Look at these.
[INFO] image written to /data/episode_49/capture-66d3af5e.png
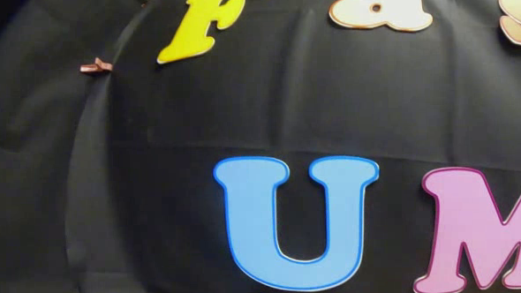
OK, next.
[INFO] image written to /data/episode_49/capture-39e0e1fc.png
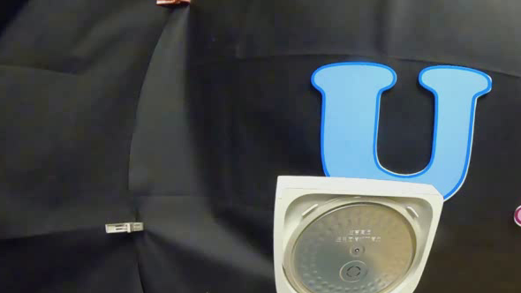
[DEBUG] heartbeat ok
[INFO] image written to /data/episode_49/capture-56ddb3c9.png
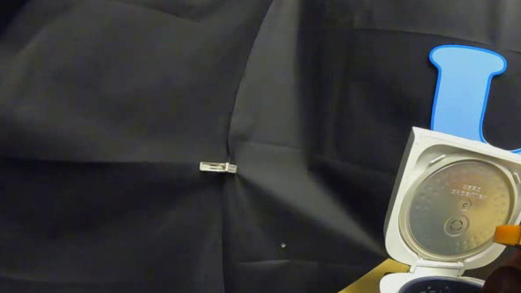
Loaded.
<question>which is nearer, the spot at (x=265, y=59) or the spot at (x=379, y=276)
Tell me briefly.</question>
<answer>Pretty sure it's the spot at (x=379, y=276).</answer>
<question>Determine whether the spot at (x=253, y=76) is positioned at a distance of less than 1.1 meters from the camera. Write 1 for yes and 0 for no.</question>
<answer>1</answer>
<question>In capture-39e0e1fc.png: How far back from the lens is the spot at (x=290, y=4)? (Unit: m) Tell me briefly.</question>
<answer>About 0.598 meters from the camera.</answer>
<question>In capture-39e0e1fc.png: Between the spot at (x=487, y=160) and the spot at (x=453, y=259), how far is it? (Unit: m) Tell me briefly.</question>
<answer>Roughly 0.241 meters in a straight line.</answer>
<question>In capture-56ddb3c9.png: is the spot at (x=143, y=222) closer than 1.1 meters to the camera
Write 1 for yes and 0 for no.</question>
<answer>1</answer>
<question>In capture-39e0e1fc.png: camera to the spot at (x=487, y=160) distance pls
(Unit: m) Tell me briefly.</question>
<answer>I'd say 0.369 meters.</answer>
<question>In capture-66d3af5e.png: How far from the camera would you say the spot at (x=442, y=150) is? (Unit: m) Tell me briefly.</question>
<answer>Approximately 0.445 meters.</answer>
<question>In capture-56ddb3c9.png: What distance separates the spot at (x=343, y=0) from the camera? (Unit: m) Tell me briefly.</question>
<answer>Approximately 0.672 meters.</answer>
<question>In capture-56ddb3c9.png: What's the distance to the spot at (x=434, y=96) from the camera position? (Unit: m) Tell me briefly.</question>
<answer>Its depth is about 0.508 meters.</answer>
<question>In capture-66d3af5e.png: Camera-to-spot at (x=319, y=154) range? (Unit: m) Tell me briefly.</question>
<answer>It's roughly 0.534 meters from the lens.</answer>
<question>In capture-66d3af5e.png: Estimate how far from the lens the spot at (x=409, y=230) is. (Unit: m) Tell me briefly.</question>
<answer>The spot at (x=409, y=230) sits about 0.449 meters away.</answer>
